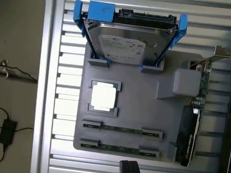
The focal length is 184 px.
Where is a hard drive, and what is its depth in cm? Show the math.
Position in the image: (126, 42)
Edges: (79, 28), (175, 42)
Size in the image = √((175 − 79)² + (42 − 28)²) = 97 px
Physical size ≈ 11.1 cm
Depth = focal length × physical size / size in the image = 184 × 11.1 / 97 = 21.1 cm
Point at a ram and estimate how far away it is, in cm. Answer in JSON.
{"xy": [119, 148], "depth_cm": 34.4}
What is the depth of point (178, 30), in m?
0.182
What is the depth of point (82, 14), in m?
0.190
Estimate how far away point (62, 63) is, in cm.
35.1
